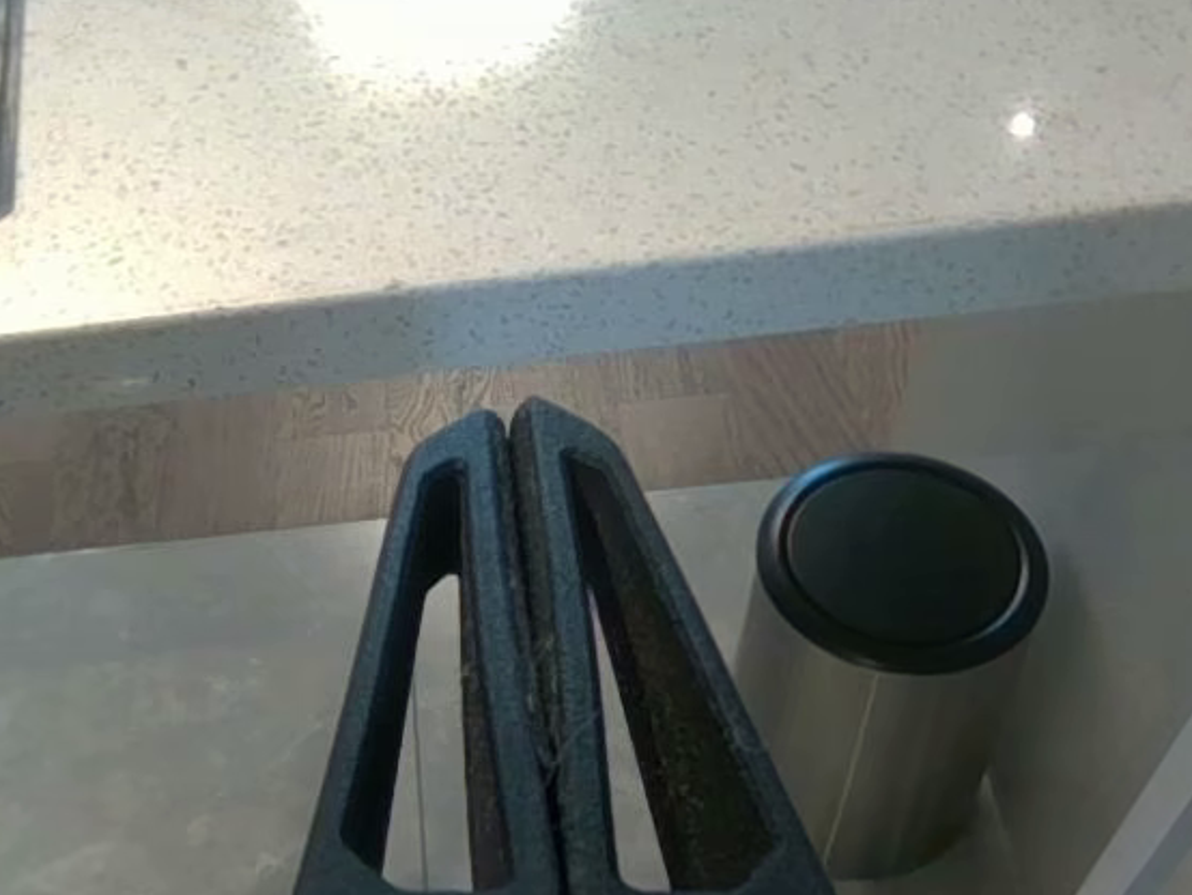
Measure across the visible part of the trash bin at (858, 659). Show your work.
True size ≈ 18.3 cm
Edge pixels: (744, 621), (1001, 707)
Size in the image = √((1001 − 744)² + (707 − 621)²) = 271 px
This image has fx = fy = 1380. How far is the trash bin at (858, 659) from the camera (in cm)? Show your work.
Distance from the camera = focal length × true size ÷ size in the image = 1380 × 18.3 ÷ 271 = 93.2 cm
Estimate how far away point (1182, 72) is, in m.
0.45
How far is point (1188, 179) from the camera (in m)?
0.42
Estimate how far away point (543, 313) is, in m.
0.43
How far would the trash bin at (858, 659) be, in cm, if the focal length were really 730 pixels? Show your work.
Distance from the camera = focal length × true size ÷ size in the image = 730 × 18.3 ÷ 271 = 49.3 cm
